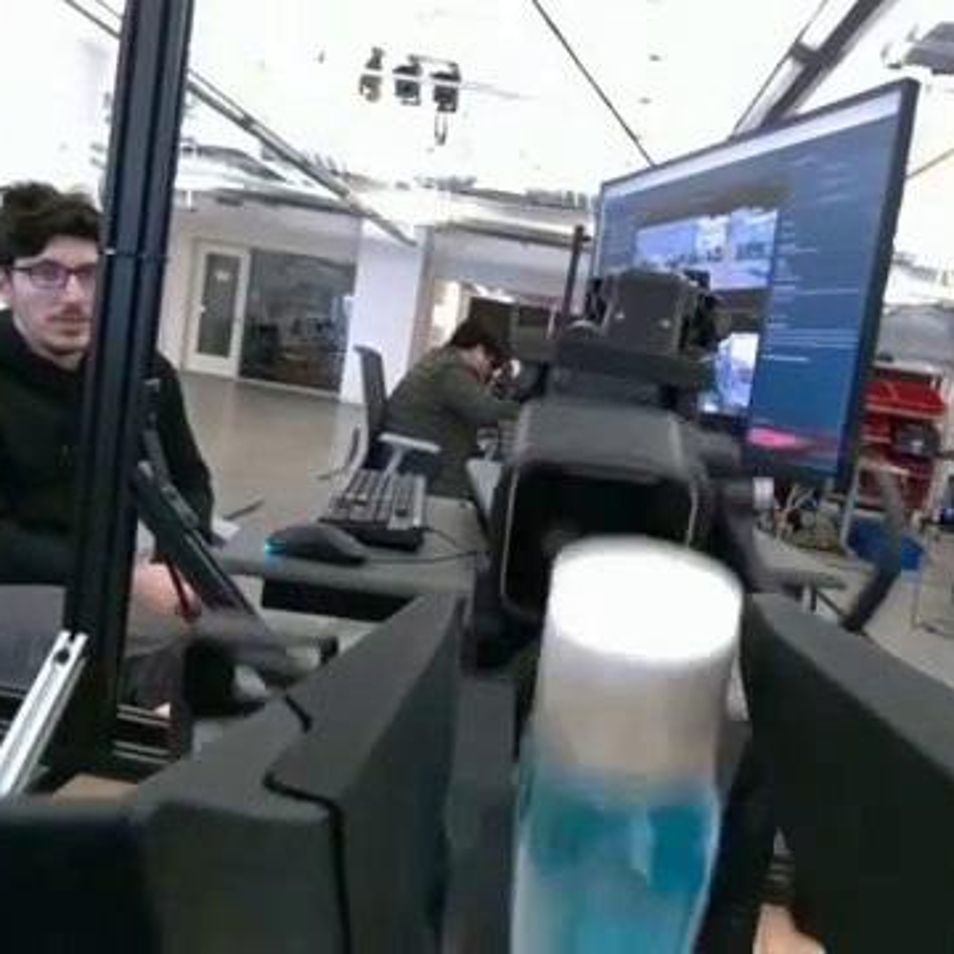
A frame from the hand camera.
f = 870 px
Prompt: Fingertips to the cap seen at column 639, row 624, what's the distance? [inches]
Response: Approx. 0.4 inches

